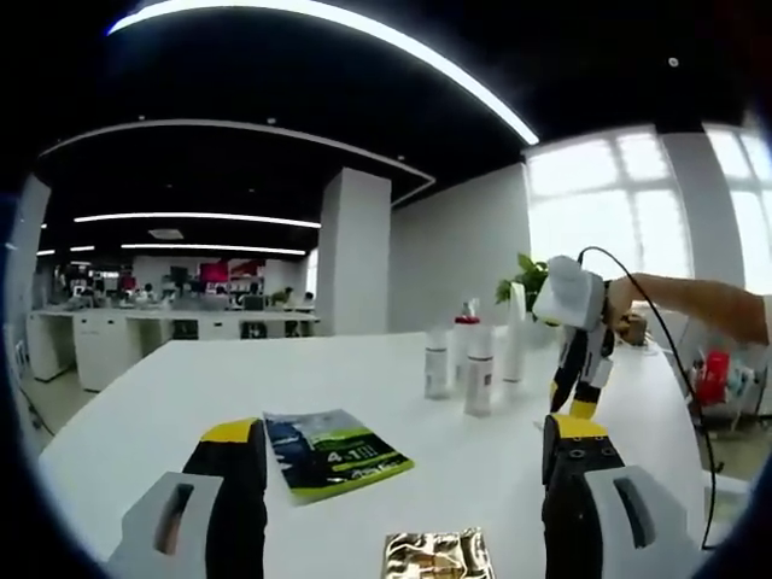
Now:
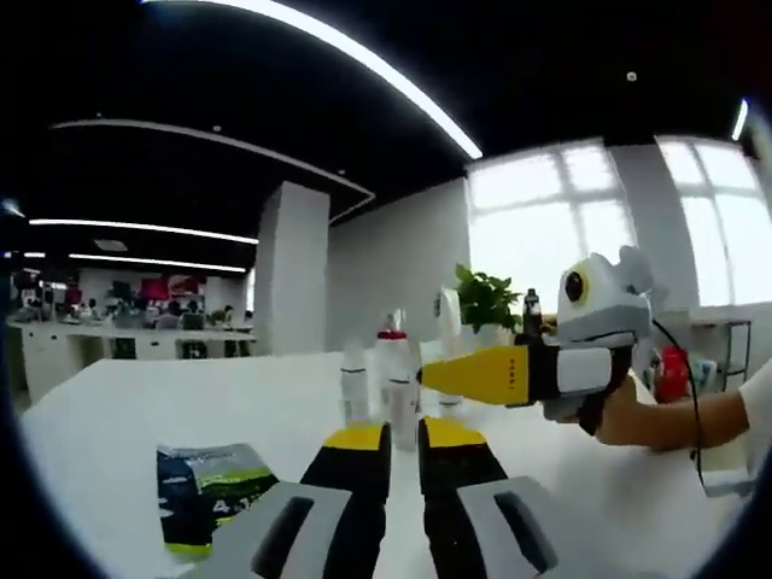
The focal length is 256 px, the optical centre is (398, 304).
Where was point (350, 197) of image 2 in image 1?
[411, 182]
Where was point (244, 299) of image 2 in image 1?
[304, 281]
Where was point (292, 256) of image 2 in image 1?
[355, 239]
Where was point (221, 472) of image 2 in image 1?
[327, 431]
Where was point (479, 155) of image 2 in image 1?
[536, 140]
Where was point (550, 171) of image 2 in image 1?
[606, 159]
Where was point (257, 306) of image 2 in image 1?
[320, 288]
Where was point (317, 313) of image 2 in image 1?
[380, 294]
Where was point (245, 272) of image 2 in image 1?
[305, 254]
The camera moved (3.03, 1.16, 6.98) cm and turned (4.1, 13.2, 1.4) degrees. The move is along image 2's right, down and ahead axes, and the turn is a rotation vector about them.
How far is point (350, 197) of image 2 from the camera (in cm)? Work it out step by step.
Match in image 1: (411, 182)
Lens distortion: too large to triangulate
Depth by eye ≈ 327.9 cm
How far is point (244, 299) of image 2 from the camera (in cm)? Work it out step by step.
Match in image 1: (304, 281)
Lens distortion: too large to triangulate
Depth by eye ≈ 457.2 cm
